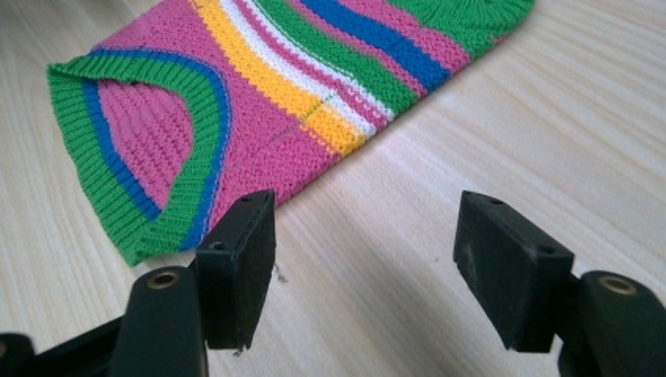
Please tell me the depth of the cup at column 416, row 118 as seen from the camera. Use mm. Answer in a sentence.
I don't see any cup in this image.
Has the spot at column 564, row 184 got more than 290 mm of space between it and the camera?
no
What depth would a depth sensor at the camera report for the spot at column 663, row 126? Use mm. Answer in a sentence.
The depth is 134 mm.
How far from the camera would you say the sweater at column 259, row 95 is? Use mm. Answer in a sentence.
That's 170 mm.
